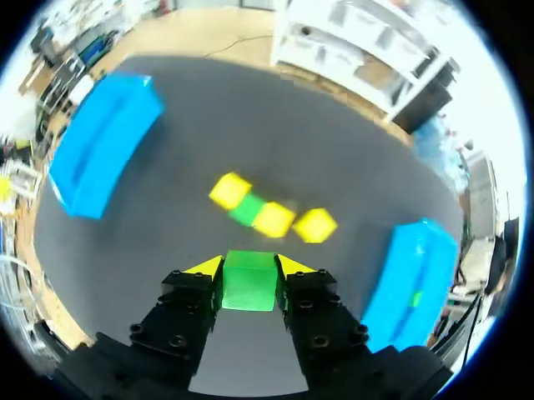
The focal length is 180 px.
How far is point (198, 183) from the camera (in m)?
0.225
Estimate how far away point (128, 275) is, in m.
0.191
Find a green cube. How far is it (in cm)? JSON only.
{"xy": [249, 271], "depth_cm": 11.1}
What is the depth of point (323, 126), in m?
0.251
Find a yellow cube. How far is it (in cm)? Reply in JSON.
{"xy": [232, 187], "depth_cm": 19.6}
